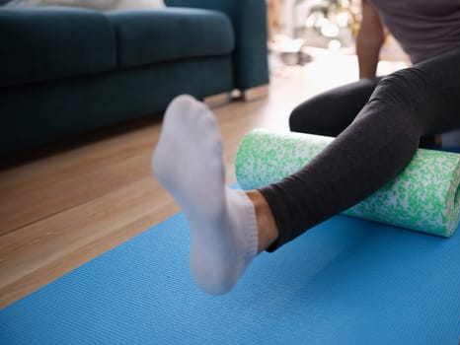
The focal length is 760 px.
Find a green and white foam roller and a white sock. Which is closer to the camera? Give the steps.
Green and white foam roller: pixel (390, 204), depth ≈ 128.2 cm
White sock: pixel (205, 196), depth ≈ 93.1 cm
Compare the depths: 93.1 < 128.2
Closer to the camera: white sock
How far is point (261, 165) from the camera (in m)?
1.404
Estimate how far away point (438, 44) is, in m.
1.646
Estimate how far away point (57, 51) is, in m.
1.778
